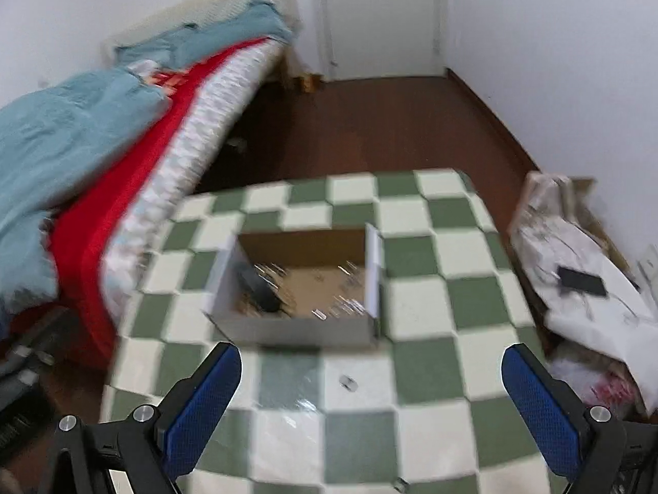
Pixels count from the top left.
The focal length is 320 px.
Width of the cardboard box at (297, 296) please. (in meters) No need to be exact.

approximately 0.13 meters

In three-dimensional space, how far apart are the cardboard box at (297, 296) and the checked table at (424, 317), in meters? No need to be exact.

approximately 0.16 meters

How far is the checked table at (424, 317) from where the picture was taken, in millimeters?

approximately 356 millimeters

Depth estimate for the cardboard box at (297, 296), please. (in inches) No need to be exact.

approximately 15 inches

